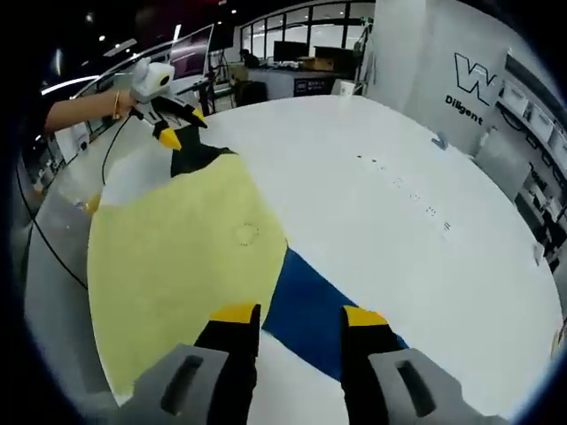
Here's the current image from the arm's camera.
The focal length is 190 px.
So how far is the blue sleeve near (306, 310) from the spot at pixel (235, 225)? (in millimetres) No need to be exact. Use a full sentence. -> Measured point to point, the blue sleeve near (306, 310) and the spot at pixel (235, 225) are 137 millimetres apart.
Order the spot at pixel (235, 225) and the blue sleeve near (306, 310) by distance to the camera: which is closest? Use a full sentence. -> From the camera's viewpoint, the closer of the spot at pixel (235, 225) and the blue sleeve near (306, 310) is the blue sleeve near (306, 310).
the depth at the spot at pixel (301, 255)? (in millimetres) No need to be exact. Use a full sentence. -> The distance between the lens and the spot at pixel (301, 255) is 220 millimetres.
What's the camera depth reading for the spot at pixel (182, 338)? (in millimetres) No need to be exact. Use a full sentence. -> Looking through the camera, the spot at pixel (182, 338) is about 145 millimetres away.
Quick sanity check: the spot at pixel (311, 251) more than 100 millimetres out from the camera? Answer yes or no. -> Yes
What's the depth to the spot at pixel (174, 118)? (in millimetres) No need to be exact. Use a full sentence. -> From where the picture was taken, the spot at pixel (174, 118) is about 280 millimetres away.
